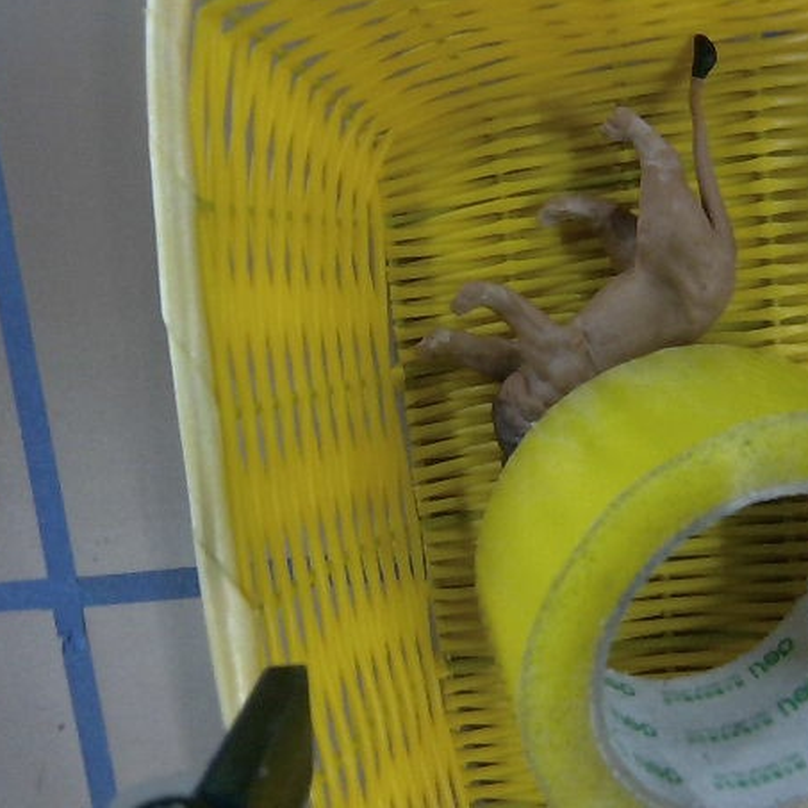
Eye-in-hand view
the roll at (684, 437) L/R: right
